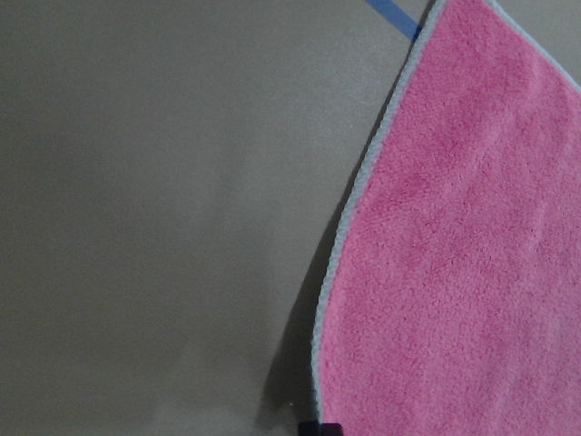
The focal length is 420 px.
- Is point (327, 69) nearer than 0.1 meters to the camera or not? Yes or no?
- no
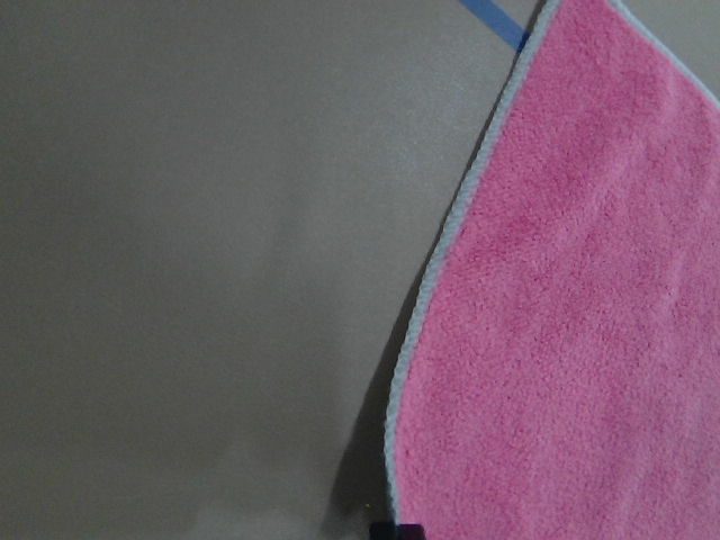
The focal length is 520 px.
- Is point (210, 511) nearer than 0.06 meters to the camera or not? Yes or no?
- no
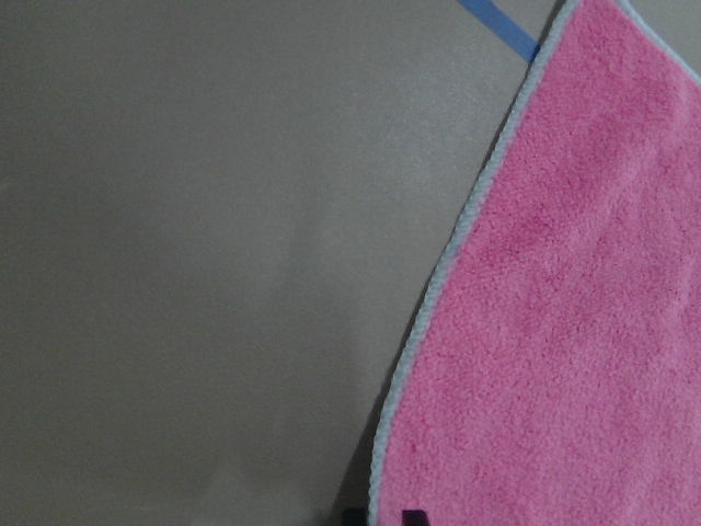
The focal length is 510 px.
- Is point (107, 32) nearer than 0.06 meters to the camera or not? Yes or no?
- no
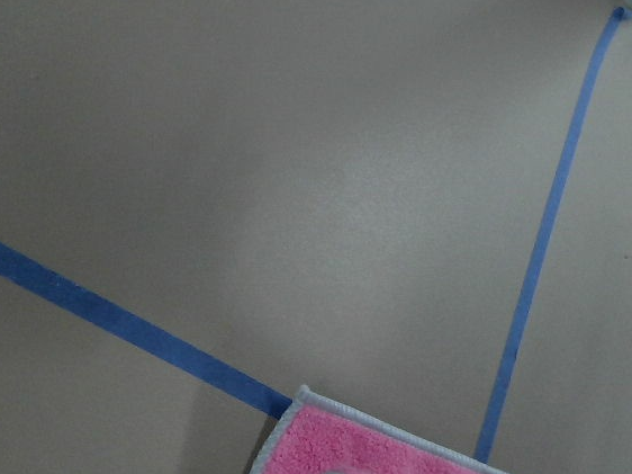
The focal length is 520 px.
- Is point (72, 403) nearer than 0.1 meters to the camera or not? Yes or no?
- no
